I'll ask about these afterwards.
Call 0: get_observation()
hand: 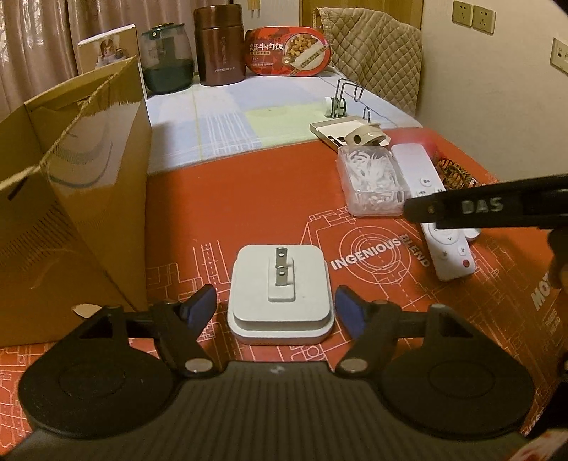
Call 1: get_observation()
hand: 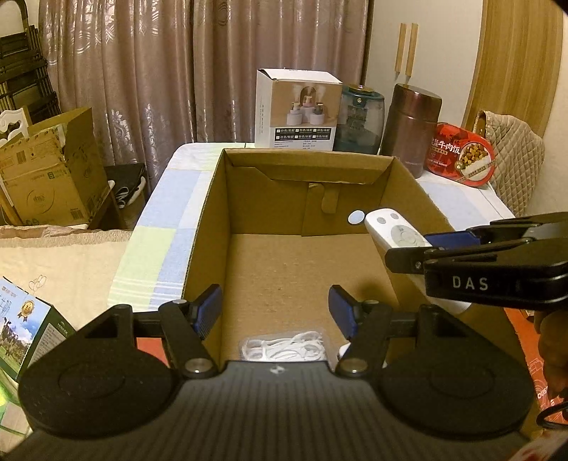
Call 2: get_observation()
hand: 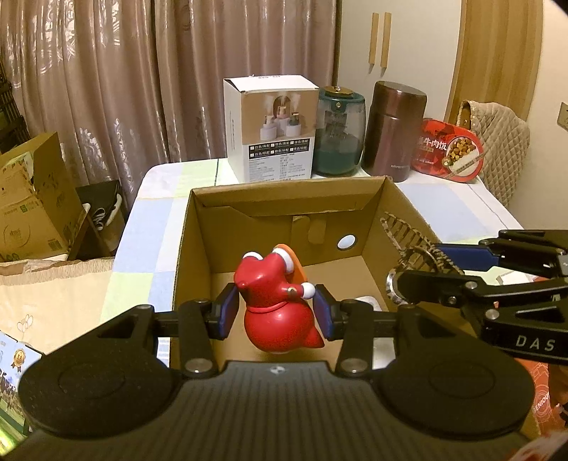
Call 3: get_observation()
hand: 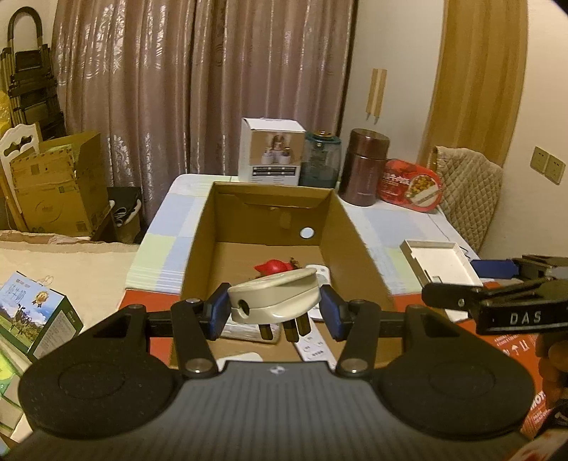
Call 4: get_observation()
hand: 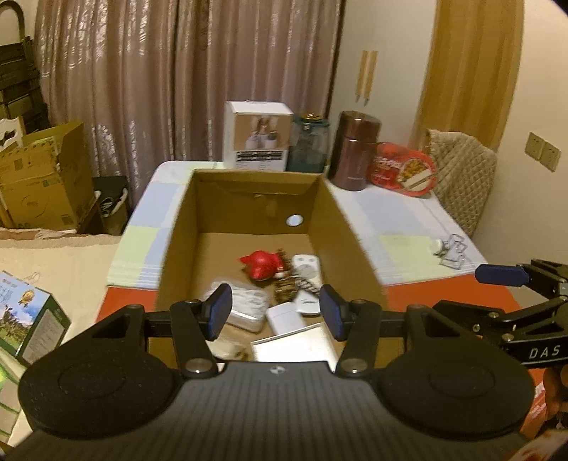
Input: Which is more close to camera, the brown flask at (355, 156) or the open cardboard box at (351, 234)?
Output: the open cardboard box
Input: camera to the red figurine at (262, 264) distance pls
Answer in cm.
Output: 38.1cm
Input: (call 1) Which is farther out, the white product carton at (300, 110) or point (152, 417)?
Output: the white product carton at (300, 110)
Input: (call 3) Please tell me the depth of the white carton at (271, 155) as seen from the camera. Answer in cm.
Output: 60.9cm
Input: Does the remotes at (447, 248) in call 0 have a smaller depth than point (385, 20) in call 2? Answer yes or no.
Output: yes
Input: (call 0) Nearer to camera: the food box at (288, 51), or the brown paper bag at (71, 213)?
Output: the brown paper bag
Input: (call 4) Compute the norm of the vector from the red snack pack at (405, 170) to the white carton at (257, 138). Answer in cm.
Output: 42.1cm
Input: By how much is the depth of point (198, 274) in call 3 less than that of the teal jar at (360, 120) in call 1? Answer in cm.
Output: 13.6cm
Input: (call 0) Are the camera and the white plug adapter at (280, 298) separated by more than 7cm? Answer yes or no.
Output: yes
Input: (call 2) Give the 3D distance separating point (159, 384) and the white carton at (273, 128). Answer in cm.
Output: 40.2cm
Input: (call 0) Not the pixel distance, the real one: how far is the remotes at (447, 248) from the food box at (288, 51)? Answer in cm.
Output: 56.7cm
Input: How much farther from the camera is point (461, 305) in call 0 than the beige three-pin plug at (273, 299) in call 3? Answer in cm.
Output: 3.7cm
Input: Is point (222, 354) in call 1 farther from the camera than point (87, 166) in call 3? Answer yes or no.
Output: no
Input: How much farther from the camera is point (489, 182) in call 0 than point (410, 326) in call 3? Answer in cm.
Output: 20.4cm
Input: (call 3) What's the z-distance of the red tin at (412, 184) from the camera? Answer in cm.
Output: 69.8cm
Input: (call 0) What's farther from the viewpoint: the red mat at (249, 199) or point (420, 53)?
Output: point (420, 53)
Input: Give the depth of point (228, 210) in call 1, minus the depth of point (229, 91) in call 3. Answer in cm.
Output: -99.7cm
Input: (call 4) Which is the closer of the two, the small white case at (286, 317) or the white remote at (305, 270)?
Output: the small white case
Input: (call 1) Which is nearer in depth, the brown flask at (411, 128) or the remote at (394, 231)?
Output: the remote
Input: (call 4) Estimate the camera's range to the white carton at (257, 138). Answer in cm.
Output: 56.9cm
